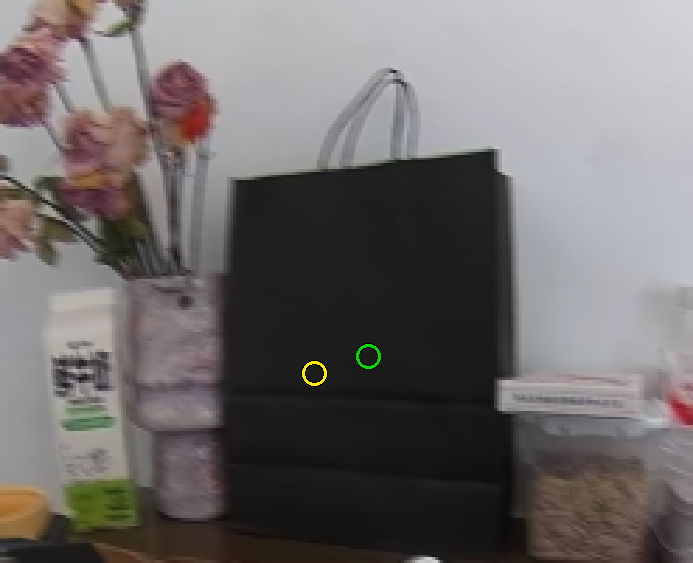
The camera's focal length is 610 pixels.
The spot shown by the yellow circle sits 52.0 cm from the camera.
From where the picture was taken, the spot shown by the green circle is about 50.1 cm away.
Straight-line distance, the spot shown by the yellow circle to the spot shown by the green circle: 5.2 cm.
